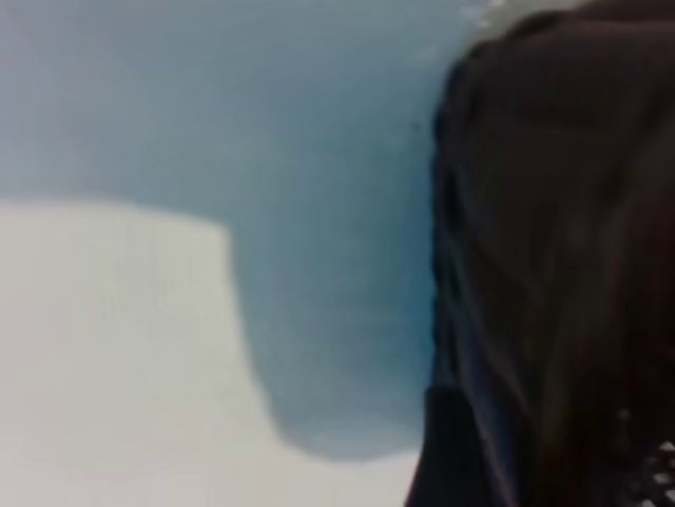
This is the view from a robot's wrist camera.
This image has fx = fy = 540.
Input: Are the camera and pixel [15, 239] separated by more than 10 cm? Yes or no?
Output: yes
